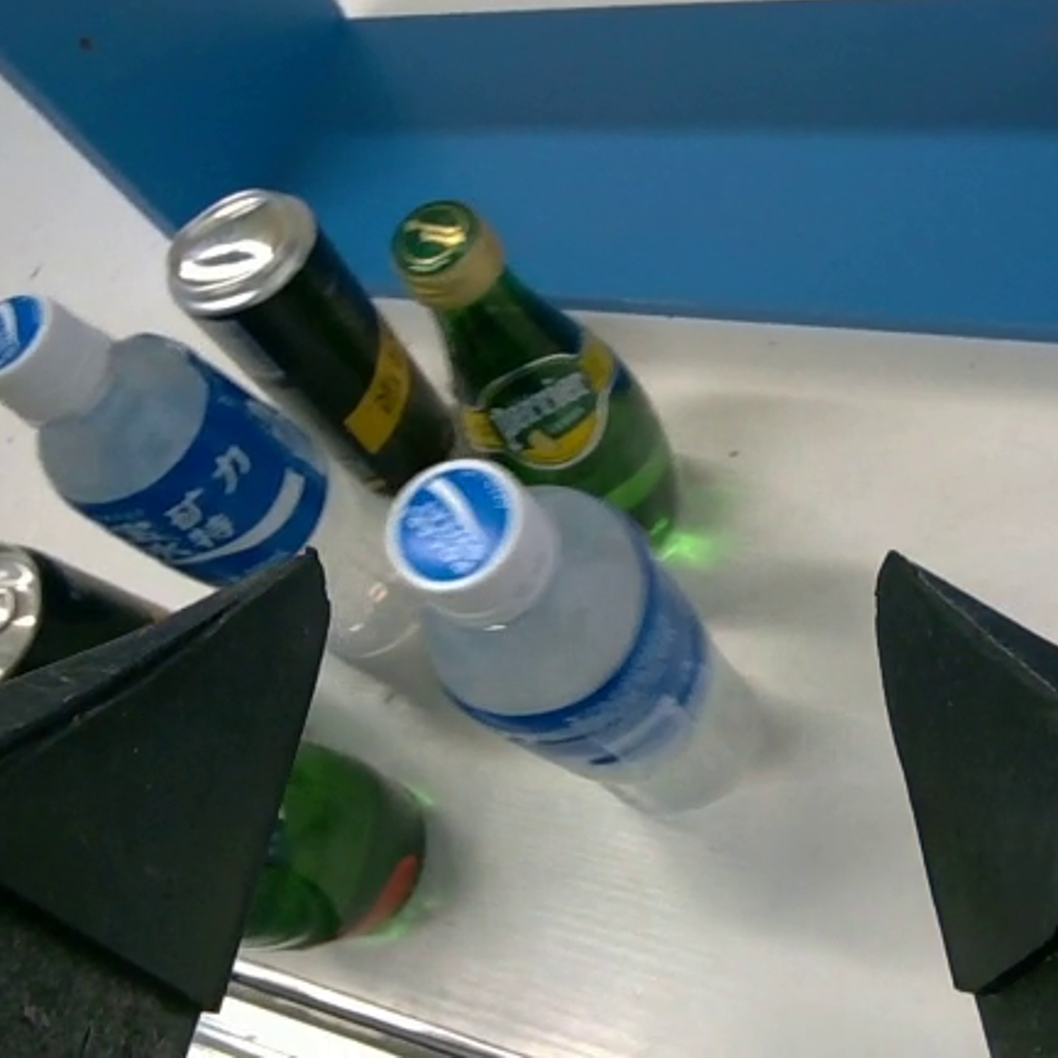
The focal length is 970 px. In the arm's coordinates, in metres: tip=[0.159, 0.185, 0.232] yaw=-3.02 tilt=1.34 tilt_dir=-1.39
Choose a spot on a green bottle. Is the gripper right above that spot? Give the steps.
Green bottle: pixel (553, 409)
Going straight down, the gripper lands at: (779, 789)
Gap right in the picture ≈ -0.051 m
Gap up in the picture ≈ 0.100 m
Picture right, in the arm's axes = (cos(yaw), sin(yaw)) = (cos(-3.02), sin(-3.02)) = (-0.993, -0.121)
Picture up, in the arm's axes = (-sin(yaw), cos(yaw)) = (0.121, -0.993)
Move = gap right * picture right + gap up * picture up = -0.051 * (-0.993, -0.121) + 0.100 * (0.121, -0.993) = (0.063, -0.093) m
Target = tip + move = (0.159, 0.185) + (0.063, -0.093) = (0.222, 0.092) m
Distance to move = sqrt(0.063^2 + (-0.093)^2) = 0.112 m
Lined up (within 0.02 m)? 0.112 >= 0.02, so no
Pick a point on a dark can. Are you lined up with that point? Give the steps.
Dark can: pixel (255, 274)
Going straight down, the gripper lands at: (779, 789)
Gap right in the picture ≈ -0.151 m
Gap up in the picture ≈ 0.150 m
Picture right, in the arm's axes = (cos(yaw), sin(yaw)) = (cos(-3.02), sin(-3.02)) = (-0.993, -0.121)
Picture up, in the arm's axes = (-sin(yaw), cos(yaw)) = (0.121, -0.993)
Move = gap right * picture right + gap up * picture up = -0.151 * (-0.993, -0.121) + 0.150 * (0.121, -0.993) = (0.168, -0.131) m
Target = tip + move = (0.159, 0.185) + (0.168, -0.131) = (0.327, 0.054) m
Distance to move = sqrt(0.168^2 + (-0.131)^2) = 0.213 m
Lined up (within 0.02 m)? 0.213 >= 0.02, so no
